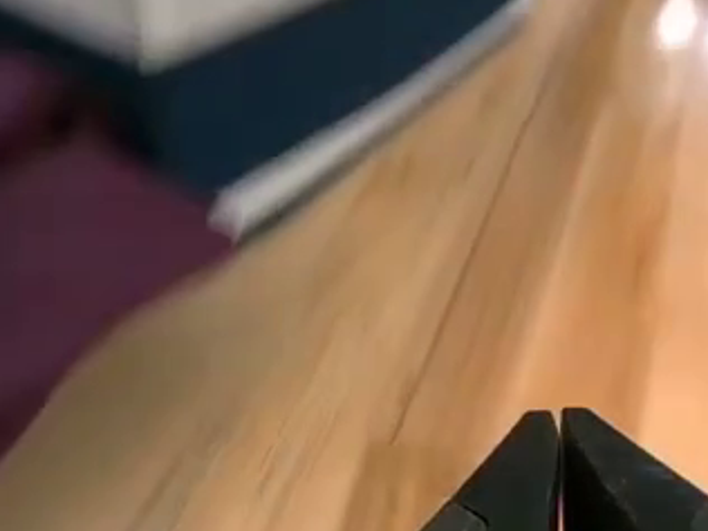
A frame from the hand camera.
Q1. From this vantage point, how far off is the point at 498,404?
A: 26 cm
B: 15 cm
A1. A

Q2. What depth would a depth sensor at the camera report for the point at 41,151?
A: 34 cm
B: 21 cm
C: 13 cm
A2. B

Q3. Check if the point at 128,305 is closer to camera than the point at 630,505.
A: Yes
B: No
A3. B

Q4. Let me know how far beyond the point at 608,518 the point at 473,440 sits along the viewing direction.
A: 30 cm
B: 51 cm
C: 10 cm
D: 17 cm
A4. D

